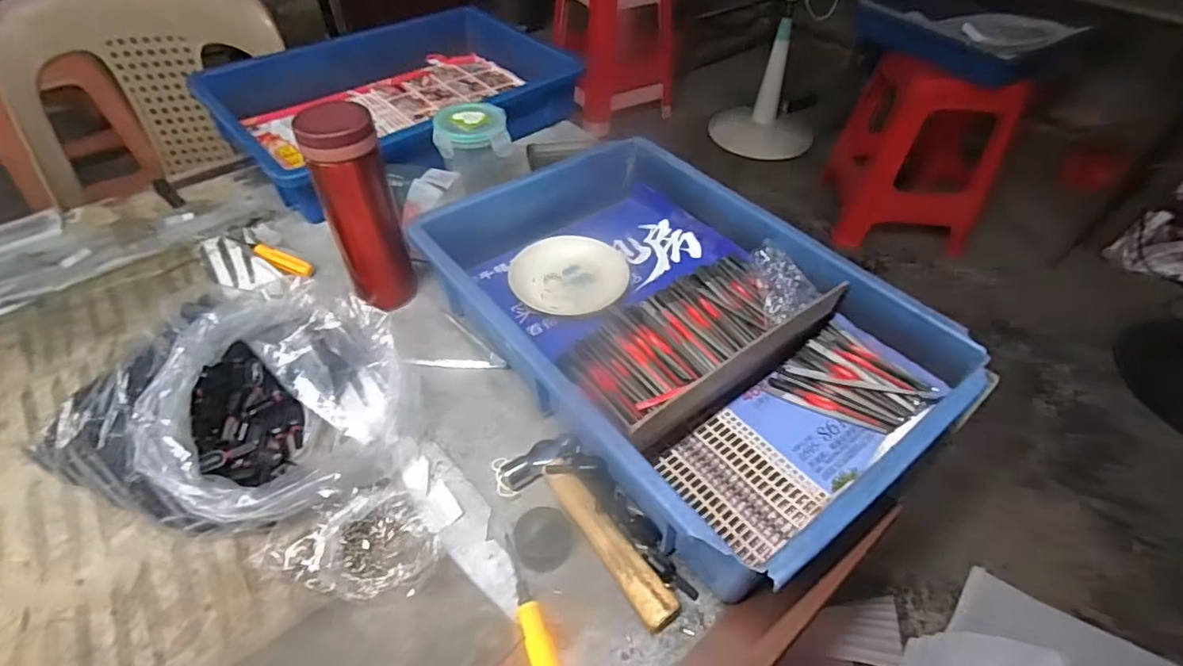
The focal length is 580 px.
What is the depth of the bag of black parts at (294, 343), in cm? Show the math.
Opposite edges: (29, 455), (389, 318)
Actual size ≈ 29.6 cm
Apparent size = √((389 - 29)² + (455 - 318)²) = 385 px
Depth = focal length × actual size / apparent size = 580 × 29.6 / 385 = 44.6 cm
